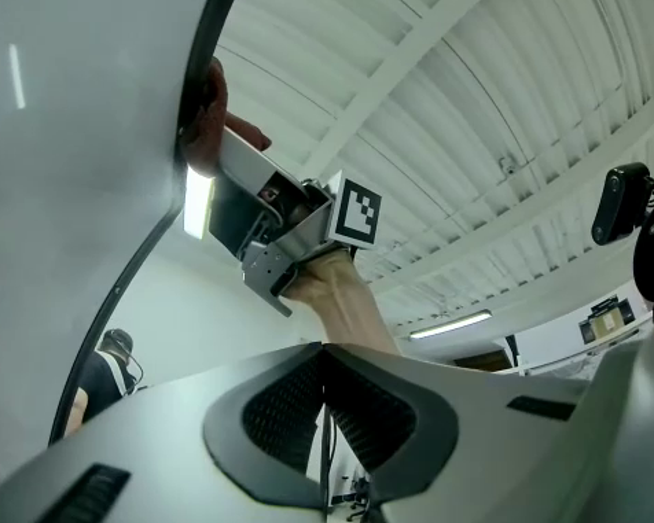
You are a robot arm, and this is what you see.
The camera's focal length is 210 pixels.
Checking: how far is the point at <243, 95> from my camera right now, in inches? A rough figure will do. 38
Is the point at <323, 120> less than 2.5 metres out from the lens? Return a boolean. true
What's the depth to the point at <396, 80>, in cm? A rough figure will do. 74
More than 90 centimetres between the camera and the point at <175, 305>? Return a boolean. true
